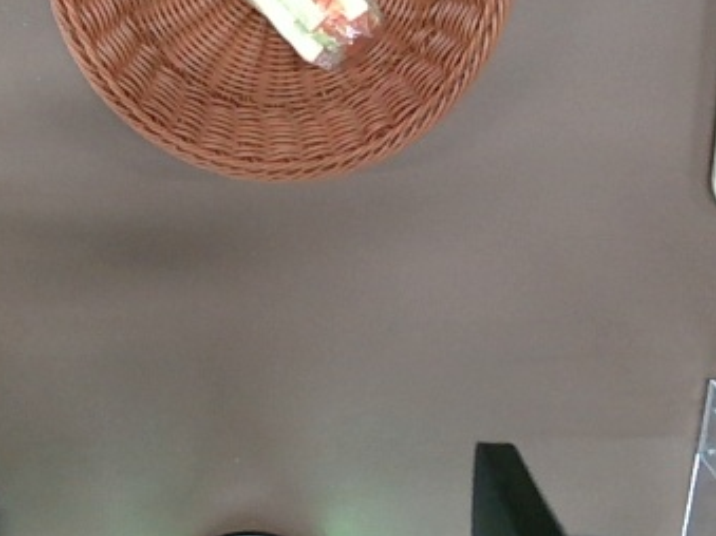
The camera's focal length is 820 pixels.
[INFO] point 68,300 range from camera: 63.4 centimetres.
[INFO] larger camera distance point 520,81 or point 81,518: Point 81,518.
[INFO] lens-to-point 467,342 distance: 68.3 centimetres.
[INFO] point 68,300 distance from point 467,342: 32.1 centimetres.
